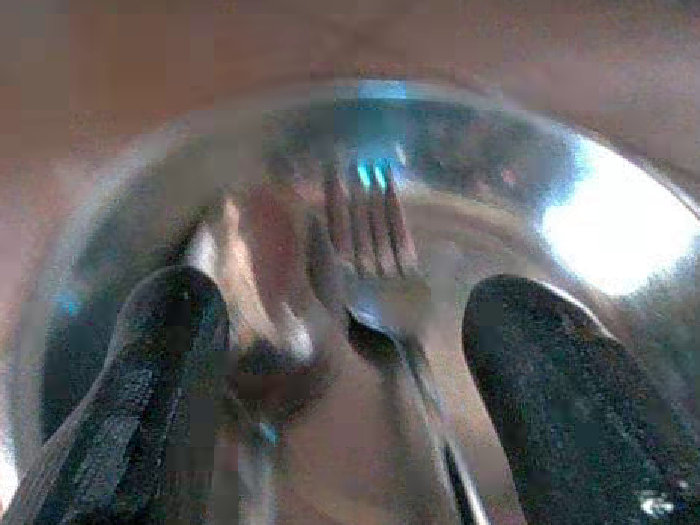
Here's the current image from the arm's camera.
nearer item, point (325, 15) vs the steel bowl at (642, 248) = steel bowl at (642, 248)
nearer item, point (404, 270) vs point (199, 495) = point (199, 495)
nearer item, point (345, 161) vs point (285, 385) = point (285, 385)
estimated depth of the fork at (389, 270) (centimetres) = 16.0
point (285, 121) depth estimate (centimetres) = 16.9
